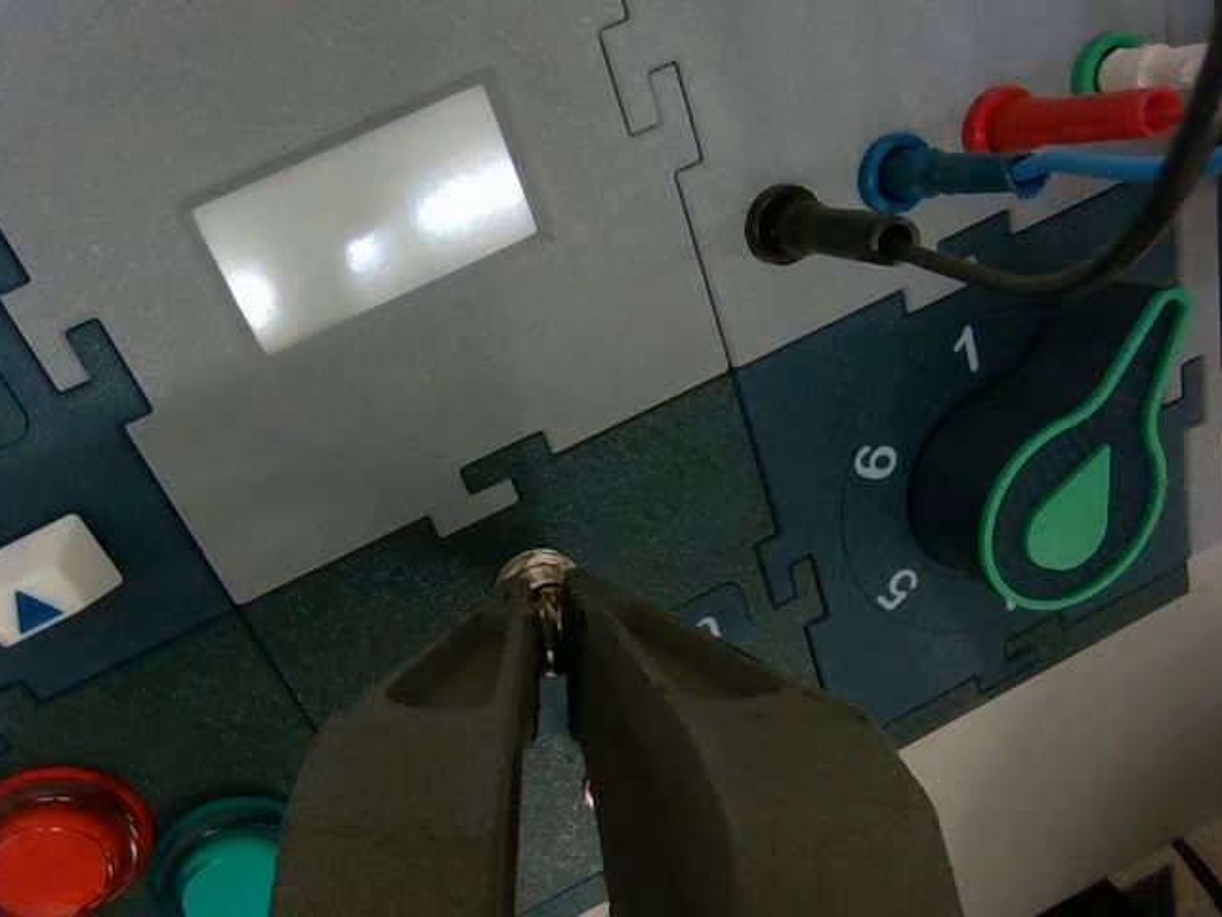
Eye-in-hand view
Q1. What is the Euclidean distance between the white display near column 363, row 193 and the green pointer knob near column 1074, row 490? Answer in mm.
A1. Approximately 141 mm.

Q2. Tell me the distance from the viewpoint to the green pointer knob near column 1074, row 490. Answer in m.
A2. The green pointer knob near column 1074, row 490 sits about 0.156 m away.

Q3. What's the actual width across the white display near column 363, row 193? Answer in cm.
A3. It measures about 2.4 cm.

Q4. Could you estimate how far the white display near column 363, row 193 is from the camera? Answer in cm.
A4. Roughly 12.8 cm from the viewpoint.

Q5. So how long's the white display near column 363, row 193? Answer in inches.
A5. It's 1.9 in long.

